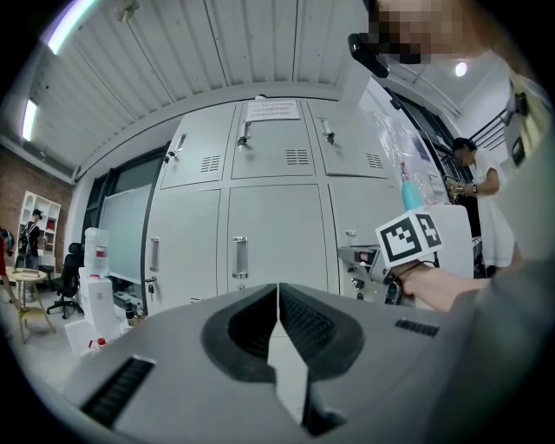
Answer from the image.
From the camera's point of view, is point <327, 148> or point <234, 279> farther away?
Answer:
point <327, 148>
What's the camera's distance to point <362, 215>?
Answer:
roughly 0.354 metres
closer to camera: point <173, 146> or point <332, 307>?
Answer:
point <332, 307>
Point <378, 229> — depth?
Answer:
roughly 0.181 metres
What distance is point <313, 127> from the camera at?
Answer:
roughly 0.436 metres
